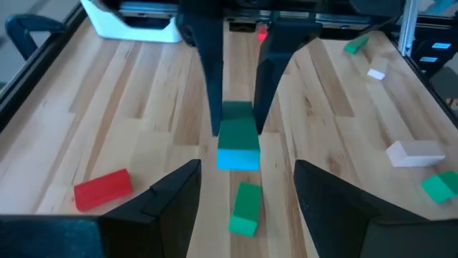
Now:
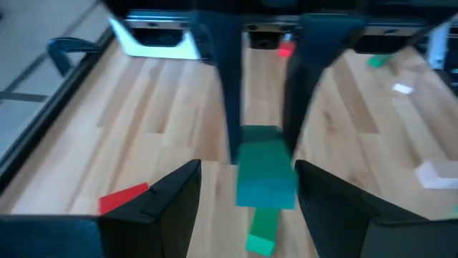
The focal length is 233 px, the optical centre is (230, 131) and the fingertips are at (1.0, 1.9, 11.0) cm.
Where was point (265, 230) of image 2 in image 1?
[248, 211]
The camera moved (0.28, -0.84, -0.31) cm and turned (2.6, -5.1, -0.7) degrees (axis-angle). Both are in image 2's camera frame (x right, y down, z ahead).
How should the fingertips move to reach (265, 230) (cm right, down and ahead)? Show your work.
In image 1: (248, 211)
Lens distortion: small
Corrected for the turn = (248, 211) rotated by (-2.6, 5.1, 0.7) degrees = (268, 224)
Parallax in y = 224 - 230 = -6 px, too small to triangulate
Depth by eye ≈ 26.4 cm
Right of the camera = (x - centre x) × depth / focal length = (265 - 230) × 26.4 / 233 = 4.0 cm
Down from the camera = (y - centre y) × depth / focal length = (230 - 131) × 26.4 / 233 = 11.2 cm
From the fingertips = (right, down, depth) - fingertips = (4.0, 11.2, 26.4) - (1.0, 1.9, 11.0) = (3.0, 9.3, 15.4) cm
Would closing now pinch that exact spot? no
